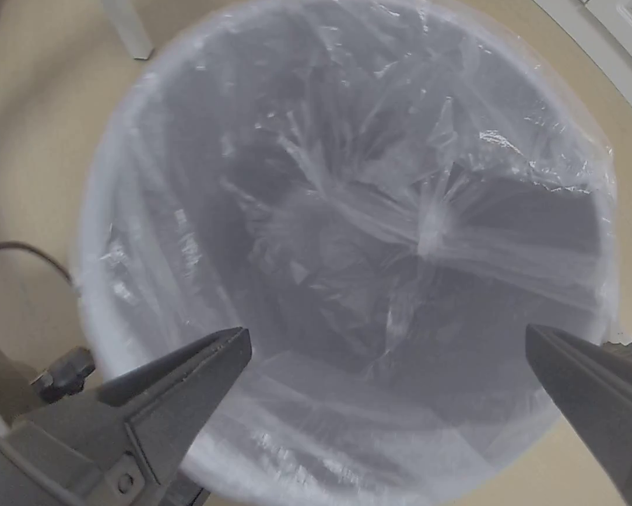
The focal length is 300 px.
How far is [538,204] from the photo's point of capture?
149 millimetres

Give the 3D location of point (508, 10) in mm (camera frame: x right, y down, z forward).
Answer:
(376, -480, 399)

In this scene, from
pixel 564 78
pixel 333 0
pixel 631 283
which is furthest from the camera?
pixel 564 78

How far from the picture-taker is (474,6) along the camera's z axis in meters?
0.396

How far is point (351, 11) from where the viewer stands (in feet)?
0.376

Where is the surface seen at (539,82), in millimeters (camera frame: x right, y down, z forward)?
(117, -87, 115)

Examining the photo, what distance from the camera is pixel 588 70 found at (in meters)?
0.386

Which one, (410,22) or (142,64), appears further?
(142,64)

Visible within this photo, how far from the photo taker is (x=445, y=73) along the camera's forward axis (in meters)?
0.135

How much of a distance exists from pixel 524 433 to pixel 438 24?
0.662ft

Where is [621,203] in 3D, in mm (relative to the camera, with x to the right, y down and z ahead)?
(520, -55, 352)

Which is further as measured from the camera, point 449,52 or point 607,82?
point 607,82

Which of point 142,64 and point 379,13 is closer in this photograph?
point 379,13

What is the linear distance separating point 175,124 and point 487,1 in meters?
0.646

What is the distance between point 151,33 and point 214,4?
110 millimetres

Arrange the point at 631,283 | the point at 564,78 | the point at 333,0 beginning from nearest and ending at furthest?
the point at 333,0
the point at 631,283
the point at 564,78

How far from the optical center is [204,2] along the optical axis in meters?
0.381

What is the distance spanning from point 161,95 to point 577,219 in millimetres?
220

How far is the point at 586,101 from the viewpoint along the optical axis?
0.376m

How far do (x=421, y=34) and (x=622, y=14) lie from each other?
2.043 feet

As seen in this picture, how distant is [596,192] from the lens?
0.117 metres

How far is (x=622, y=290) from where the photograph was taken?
33.5 cm

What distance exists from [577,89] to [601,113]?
7.3 cm
